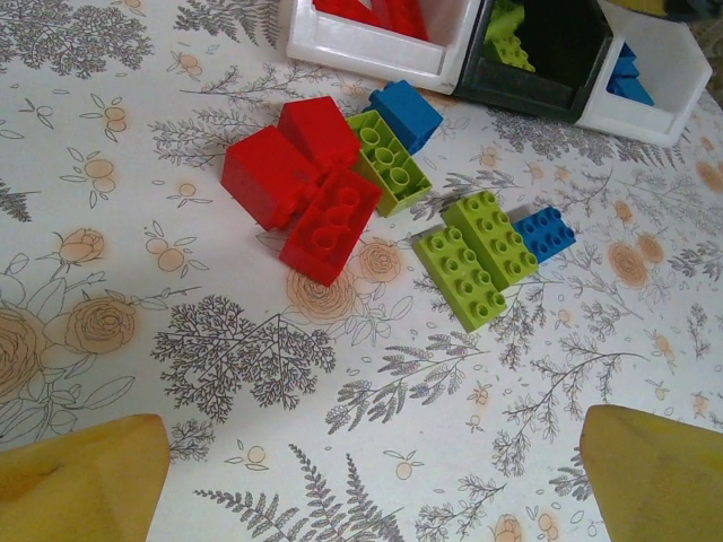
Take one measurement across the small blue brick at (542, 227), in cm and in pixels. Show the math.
Actual size ~ 3.1 cm
Opposite edges: (533, 214), (559, 252)
Size in the image = sqrt((559 - 533)**2 + (252 - 214)**2) = 46 px
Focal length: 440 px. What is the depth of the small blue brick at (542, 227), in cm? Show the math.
Depth = focal length * actual size / size in the image = 440 * 3.1 / 46 = 29.7 cm
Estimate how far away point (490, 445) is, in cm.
24.2
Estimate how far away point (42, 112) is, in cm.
22.4
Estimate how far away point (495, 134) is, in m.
0.357
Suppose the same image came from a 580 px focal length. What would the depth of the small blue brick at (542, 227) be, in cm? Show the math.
Depth = focal length * actual size / size in the image = 580 * 3.1 / 46 = 39.1 cm
